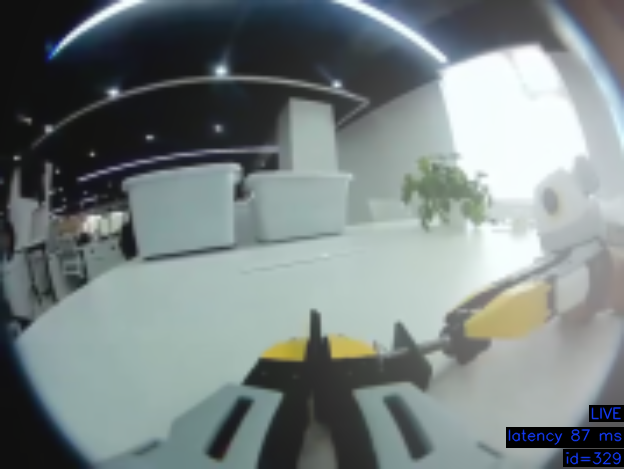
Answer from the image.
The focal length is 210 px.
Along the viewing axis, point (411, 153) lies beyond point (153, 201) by 2.210 meters.
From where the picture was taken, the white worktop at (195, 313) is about 0.204 meters away.
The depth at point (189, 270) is 0.387 meters.
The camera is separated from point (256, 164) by 5.246 meters.
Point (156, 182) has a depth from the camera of 0.475 meters.
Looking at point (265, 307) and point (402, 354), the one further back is point (265, 307).
